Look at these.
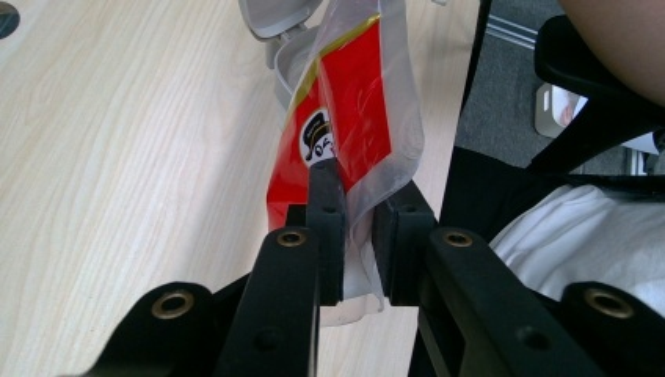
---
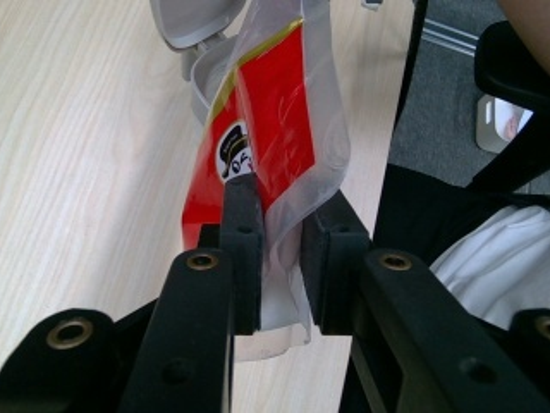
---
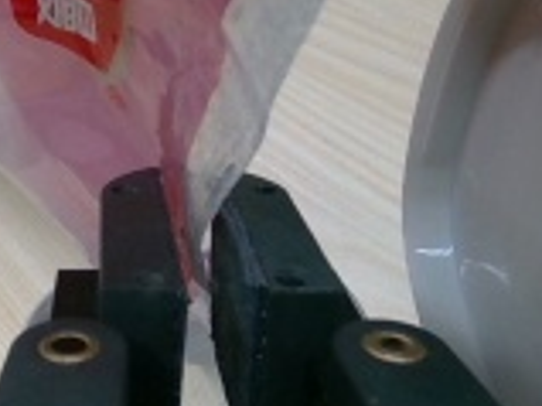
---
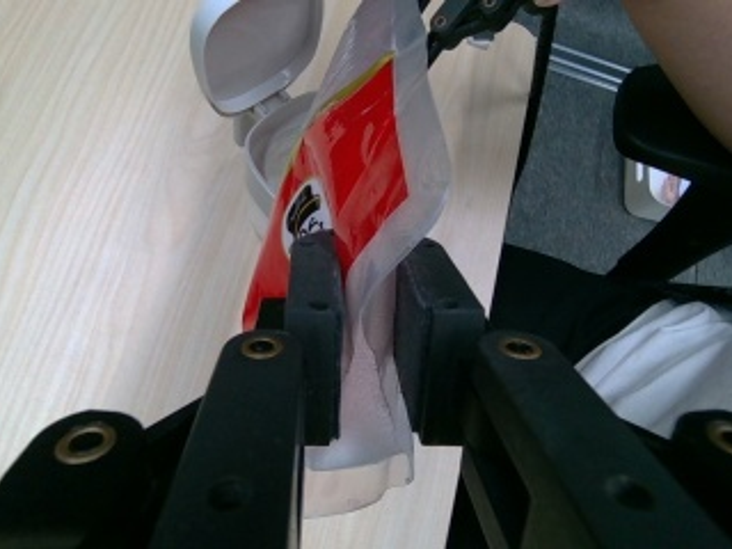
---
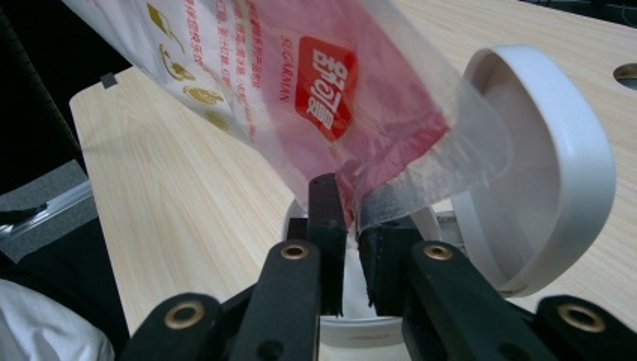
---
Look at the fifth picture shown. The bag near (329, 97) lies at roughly 0.094 m from the camera.
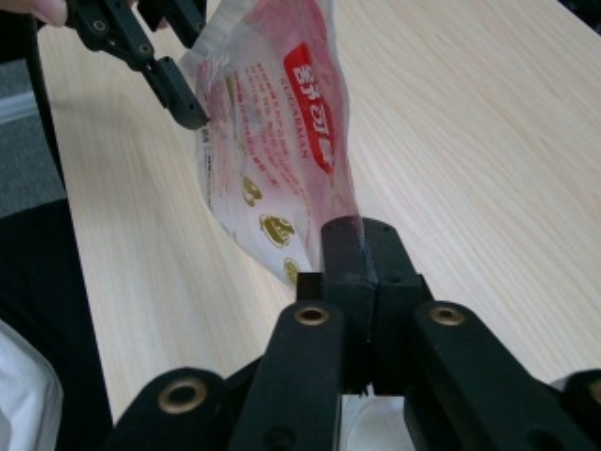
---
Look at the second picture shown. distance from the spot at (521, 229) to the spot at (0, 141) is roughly 0.540 m
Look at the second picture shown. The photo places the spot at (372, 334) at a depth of 0.080 m.
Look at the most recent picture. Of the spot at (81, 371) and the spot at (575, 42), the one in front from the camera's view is the spot at (81, 371).
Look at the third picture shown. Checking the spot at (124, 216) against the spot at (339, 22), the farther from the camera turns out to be the spot at (339, 22).
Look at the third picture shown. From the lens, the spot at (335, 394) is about 0.073 m away.
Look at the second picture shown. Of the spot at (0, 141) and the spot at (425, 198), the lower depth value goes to the spot at (0, 141).
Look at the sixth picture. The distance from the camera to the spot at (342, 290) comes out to 0.080 m.
